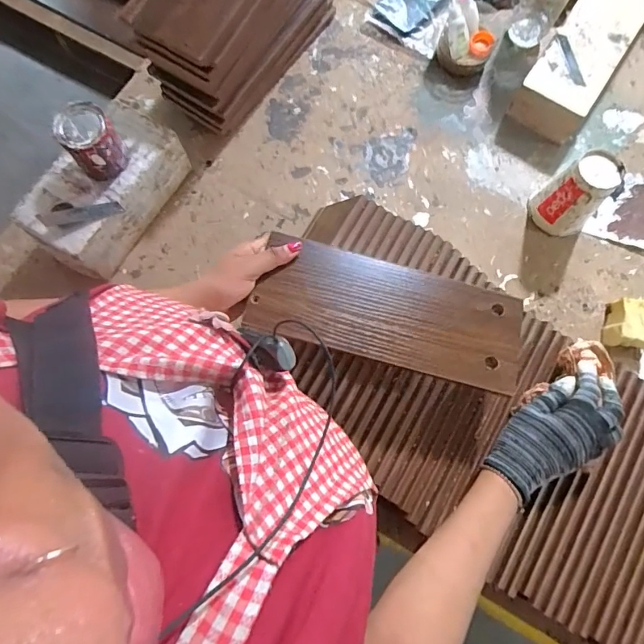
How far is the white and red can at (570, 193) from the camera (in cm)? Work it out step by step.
Edges: (540, 230), (614, 156)
Actual span ≈ 15.4 cm
Span in pixels = √((614 − 540)² + (230 − 156)²) = 105 px
Focal length ≈ 450 px
Depth = focal length × actual span / span in pixels = 450 × 15.4 / 105 = 66.0 cm
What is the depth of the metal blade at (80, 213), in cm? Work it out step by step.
Edges: (36, 215), (124, 210)
Actual span ≈ 11.3 cm
Span in pixels = √((124 − 36)² + (215 − 210)²) = 88 px
Depth = focal length × actual span / span in pixels = 450 × 11.3 / 88 = 57.8 cm
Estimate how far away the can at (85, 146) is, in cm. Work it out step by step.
Edges: (63, 107), (120, 173)
Actual span ≈ 11.0 cm
Span in pixels = √((120 − 63)² + (173 − 107)²) = 87 px
Depth = focal length × actual span / span in pixels = 450 × 11.0 / 87 = 56.9 cm
